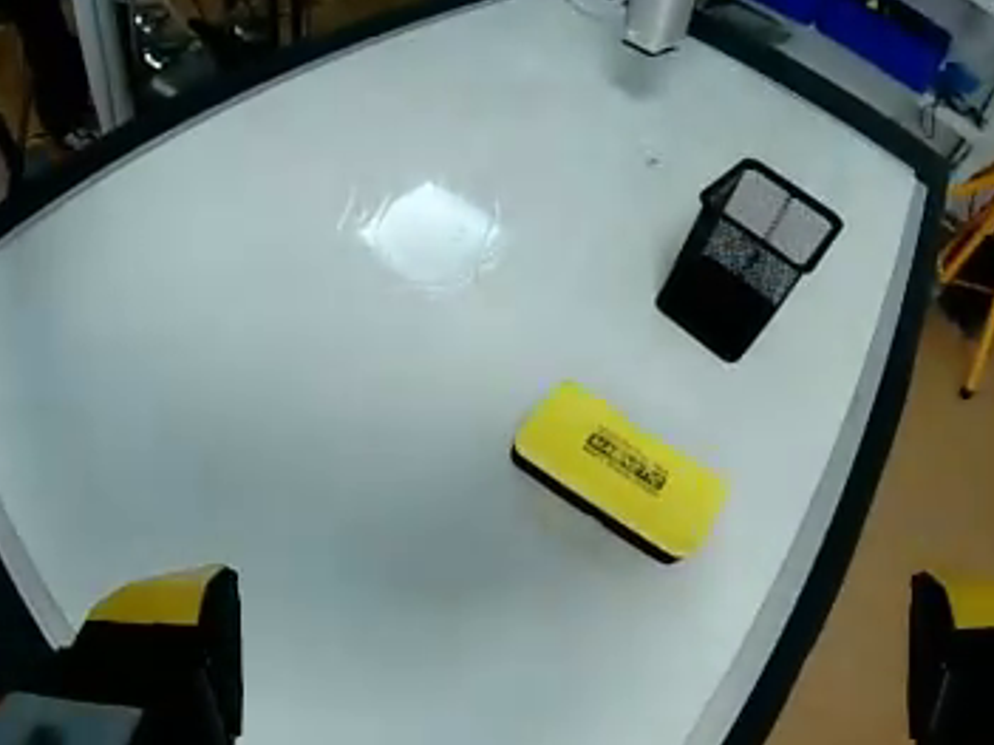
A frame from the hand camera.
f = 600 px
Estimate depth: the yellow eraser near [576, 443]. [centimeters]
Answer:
The camera is 30.0 cm from the yellow eraser near [576, 443].
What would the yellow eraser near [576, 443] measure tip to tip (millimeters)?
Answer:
close to 109 mm
